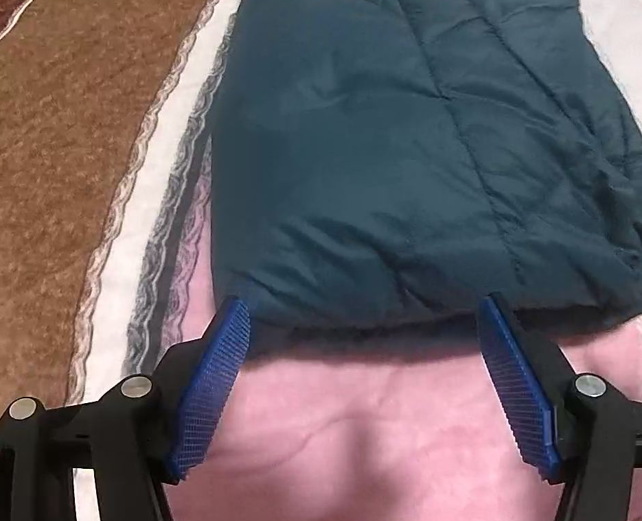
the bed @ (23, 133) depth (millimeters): 298
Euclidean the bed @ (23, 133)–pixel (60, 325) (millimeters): 188
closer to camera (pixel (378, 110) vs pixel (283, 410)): pixel (378, 110)
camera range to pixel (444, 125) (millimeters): 186
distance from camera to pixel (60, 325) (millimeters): 237
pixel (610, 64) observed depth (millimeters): 388
